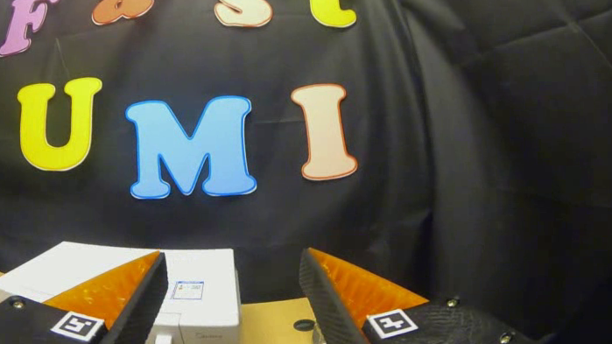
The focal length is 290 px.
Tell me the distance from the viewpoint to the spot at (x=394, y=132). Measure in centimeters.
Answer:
79.9 centimeters
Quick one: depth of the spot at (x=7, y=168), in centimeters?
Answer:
52.6 centimeters
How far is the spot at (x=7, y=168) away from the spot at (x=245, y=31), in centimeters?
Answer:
91.4 centimeters
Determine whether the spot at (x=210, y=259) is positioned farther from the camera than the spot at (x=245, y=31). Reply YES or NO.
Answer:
NO
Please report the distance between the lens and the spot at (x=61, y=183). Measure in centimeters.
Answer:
59.3 centimeters
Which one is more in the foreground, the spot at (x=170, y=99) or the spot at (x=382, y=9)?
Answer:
the spot at (x=170, y=99)
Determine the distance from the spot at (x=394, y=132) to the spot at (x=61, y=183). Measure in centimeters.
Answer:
97.3 centimeters
